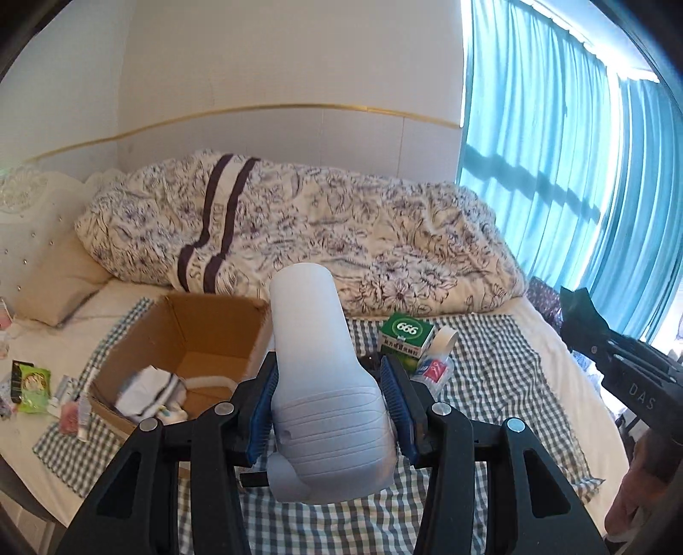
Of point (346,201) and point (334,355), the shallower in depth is point (334,355).
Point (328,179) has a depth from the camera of 34.2 inches.
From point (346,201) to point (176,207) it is 23.5 inches.
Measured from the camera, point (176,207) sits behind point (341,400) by 27.5 inches.
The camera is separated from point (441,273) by 25.5 inches.
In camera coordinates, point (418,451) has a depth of 2.5 inches.
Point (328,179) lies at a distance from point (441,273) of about 20.0 inches.
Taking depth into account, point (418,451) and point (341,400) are 1.1 inches apart.
